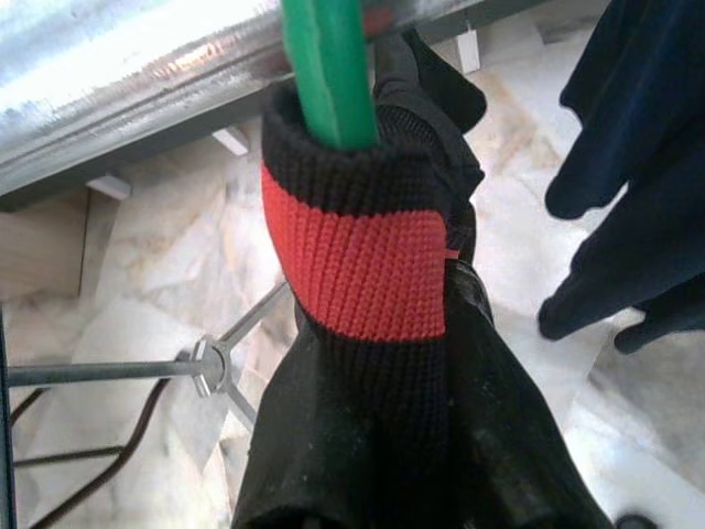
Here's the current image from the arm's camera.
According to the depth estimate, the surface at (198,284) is 39.7 in from the camera.
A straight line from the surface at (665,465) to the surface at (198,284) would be 36.1 in long.
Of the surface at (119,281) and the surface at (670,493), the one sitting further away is the surface at (119,281).
